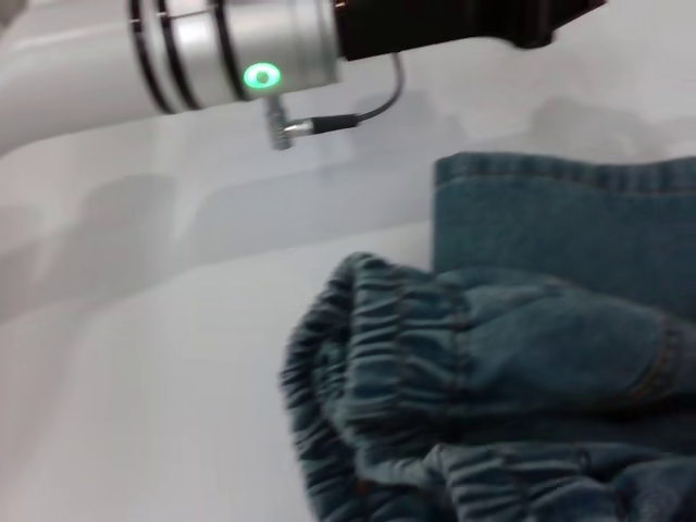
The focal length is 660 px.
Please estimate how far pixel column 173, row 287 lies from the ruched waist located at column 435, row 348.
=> Approx. 20.1 centimetres.
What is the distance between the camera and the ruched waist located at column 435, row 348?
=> Approx. 22.1 centimetres.
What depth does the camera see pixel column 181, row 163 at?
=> Approx. 43.6 centimetres.
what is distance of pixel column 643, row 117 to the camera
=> Approx. 39.7 centimetres.
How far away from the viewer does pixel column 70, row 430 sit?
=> Approx. 33.1 centimetres.
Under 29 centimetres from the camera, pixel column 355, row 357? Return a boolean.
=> True
